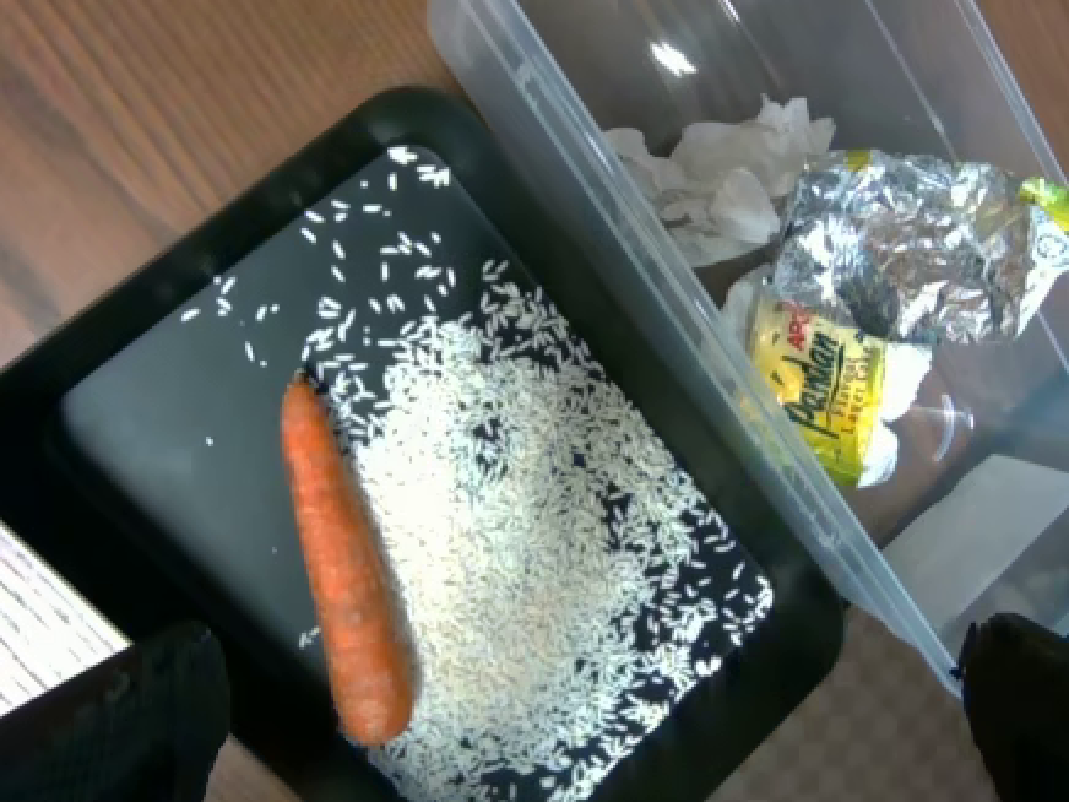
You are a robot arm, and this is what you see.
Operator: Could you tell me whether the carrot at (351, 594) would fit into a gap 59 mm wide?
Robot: Yes.
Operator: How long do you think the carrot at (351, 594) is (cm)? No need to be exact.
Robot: 13 cm.
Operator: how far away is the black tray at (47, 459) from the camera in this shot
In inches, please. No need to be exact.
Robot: 10 in.
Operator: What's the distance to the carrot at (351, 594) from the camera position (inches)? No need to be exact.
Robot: 11 in.
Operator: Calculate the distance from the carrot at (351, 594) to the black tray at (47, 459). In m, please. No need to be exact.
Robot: 0.11 m.
